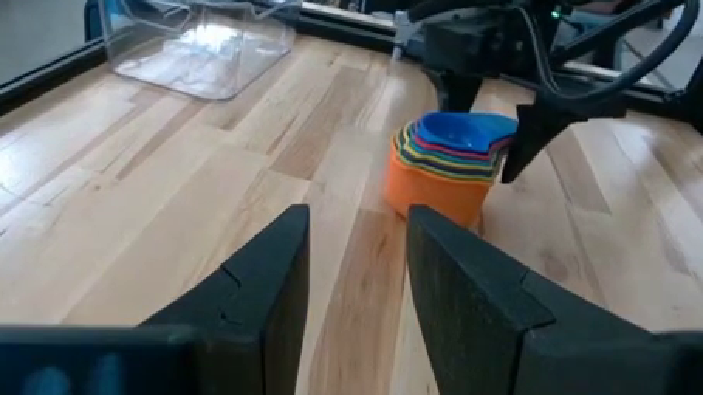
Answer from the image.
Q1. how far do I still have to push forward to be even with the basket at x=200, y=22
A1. ~15.9 in

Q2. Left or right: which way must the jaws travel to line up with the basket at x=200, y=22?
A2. left

